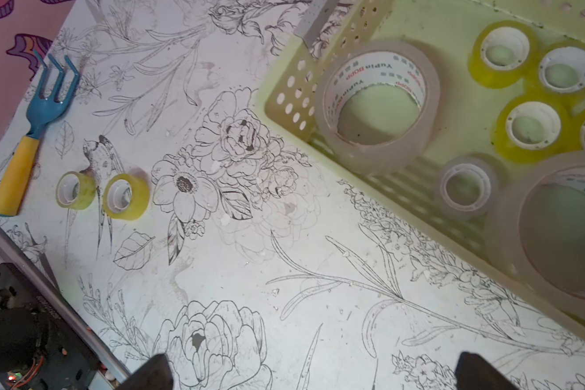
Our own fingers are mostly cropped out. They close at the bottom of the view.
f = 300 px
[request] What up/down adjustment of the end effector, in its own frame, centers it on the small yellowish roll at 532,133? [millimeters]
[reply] Up 28 mm.
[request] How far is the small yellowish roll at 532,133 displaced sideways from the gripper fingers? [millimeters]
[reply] Right 174 mm.
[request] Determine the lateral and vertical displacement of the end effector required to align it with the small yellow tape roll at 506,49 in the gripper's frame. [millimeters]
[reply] Right 161 mm, then up 85 mm.
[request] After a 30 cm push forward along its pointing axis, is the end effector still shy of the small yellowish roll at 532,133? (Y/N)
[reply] N.
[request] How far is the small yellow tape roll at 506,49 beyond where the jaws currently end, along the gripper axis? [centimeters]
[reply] Approximately 22.1 cm.
